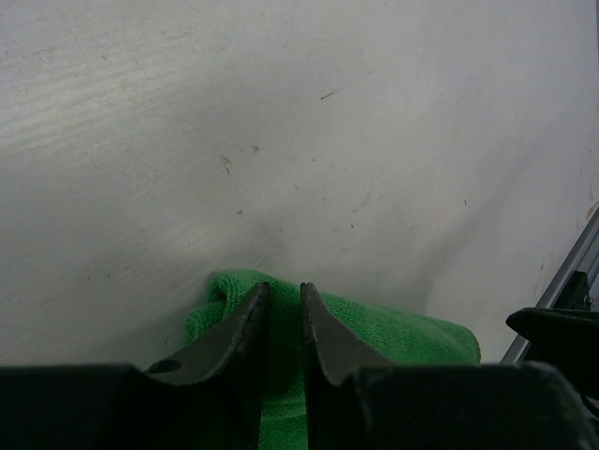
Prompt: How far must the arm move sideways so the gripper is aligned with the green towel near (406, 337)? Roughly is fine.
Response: It comes to 2in to the right.

